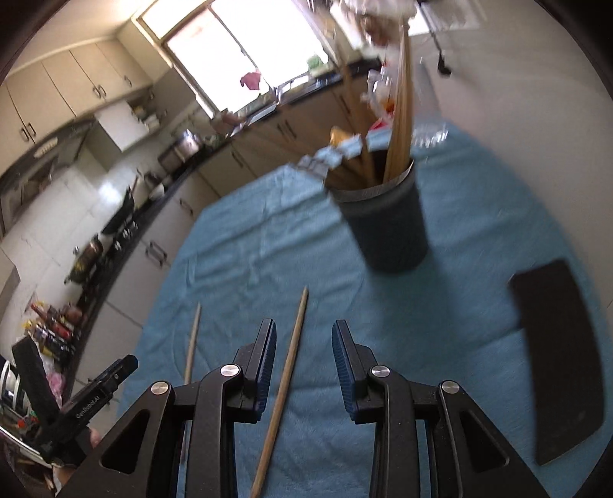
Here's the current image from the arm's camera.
Q: Along the viewing direction, how far away is the point at (101, 227) (inches)? No need to be exact. Digits only.
A: 48
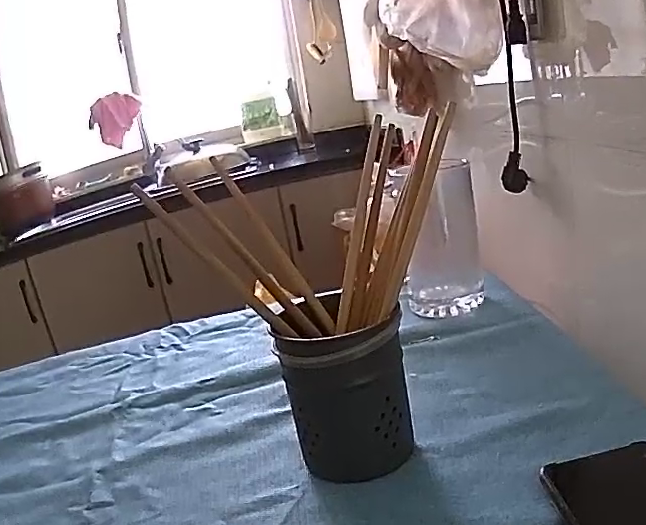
Q: Along the viewing direction, how far away is the point at (123, 5) (inches)? No need to be exact. Digits only.
A: 80
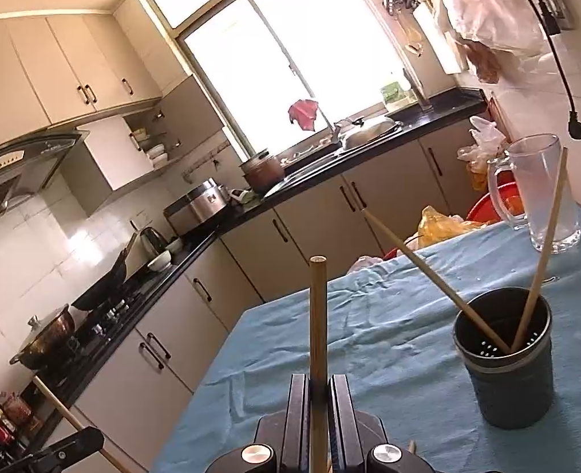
Q: Along the viewing direction, how far away is the point at (544, 80) (inches)? No need to be exact. Digits only.
A: 22
